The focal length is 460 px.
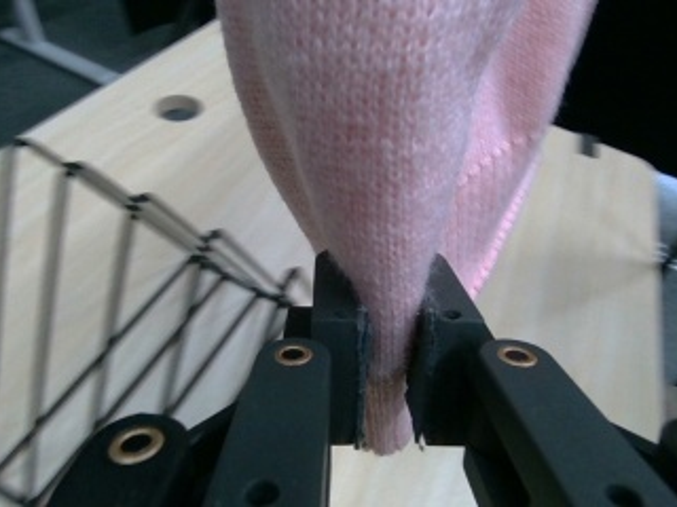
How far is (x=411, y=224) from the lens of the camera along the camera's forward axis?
7.4cm

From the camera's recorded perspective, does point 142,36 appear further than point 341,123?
Yes

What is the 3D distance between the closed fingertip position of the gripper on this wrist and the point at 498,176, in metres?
0.05

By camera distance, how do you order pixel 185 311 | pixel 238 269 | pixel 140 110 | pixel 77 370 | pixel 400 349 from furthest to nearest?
pixel 140 110 → pixel 238 269 → pixel 185 311 → pixel 77 370 → pixel 400 349

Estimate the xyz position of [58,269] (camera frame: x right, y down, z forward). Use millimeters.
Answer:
(-215, 12, 349)

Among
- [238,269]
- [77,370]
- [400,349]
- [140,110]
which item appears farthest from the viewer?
[140,110]

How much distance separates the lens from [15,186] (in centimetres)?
39.2

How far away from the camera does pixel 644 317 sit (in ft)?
1.35

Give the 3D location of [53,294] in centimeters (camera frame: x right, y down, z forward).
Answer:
(-21.0, 3.0, 33.6)

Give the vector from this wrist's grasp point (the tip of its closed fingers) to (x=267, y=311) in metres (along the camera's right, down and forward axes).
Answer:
(-0.064, 0.037, 0.241)

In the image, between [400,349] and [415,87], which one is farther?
[400,349]

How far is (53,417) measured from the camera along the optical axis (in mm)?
282

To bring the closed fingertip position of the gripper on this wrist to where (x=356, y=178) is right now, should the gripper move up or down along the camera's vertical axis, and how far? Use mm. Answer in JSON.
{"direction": "up", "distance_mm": 19}

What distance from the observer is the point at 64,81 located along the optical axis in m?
1.58

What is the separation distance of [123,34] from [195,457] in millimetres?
2117

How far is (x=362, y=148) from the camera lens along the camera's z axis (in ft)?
0.22

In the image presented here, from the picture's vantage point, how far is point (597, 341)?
0.39m

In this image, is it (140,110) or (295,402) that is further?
(140,110)

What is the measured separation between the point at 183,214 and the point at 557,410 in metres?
0.38

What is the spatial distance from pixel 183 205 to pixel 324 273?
1.129 ft

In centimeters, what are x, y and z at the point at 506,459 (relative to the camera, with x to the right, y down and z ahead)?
(2.5, 3.0, 6.8)

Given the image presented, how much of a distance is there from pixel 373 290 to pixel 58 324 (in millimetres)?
317

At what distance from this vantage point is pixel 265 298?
0.36m

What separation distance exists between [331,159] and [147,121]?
469 millimetres

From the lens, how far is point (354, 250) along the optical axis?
79 mm

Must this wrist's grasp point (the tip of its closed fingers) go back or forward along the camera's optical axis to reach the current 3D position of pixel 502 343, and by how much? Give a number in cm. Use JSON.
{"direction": "back", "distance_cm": 3.7}

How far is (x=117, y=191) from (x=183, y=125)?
0.371 ft
